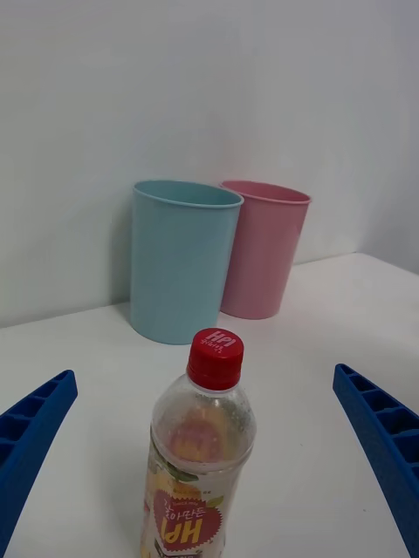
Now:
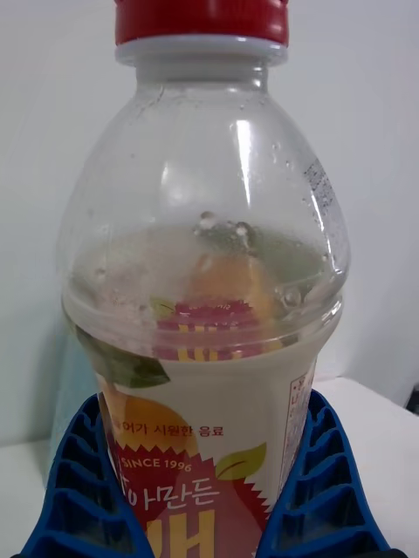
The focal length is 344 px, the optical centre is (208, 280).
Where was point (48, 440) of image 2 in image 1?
[128, 303]
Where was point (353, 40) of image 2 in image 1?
out of view
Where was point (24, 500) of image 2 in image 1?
[121, 332]
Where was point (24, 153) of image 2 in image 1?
[75, 70]
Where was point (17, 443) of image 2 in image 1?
[104, 304]
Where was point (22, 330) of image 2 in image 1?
[95, 218]
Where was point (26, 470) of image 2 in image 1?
[116, 318]
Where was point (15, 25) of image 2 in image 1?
out of view
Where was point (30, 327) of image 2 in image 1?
[100, 216]
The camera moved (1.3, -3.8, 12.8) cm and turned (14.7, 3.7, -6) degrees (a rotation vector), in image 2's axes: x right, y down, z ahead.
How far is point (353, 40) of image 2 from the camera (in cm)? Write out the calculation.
Same point in image 1: out of view, so can't triangulate
Estimated depth ≈ 56.1 cm
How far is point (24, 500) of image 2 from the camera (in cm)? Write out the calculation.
Same point in image 1: (121, 332)
Lens distortion: small
With the camera's turn undone = (121, 332) rotated by (-14.7, -3.7, 6) degrees = (79, 418)
Parallax in y = 418 − 500 = -82 px
Pixels from centre = 418 − 280 = 138 px
Depth = (focal length × move down − pixels from centre × move ahead) ÷ parallax = (344 × (-3.8) − 138 × 12.8) ÷ (-82) = (-1307.2 − 1766.4) ÷ (-82) = -3073.6 ÷ (-82) = 37.5 cm
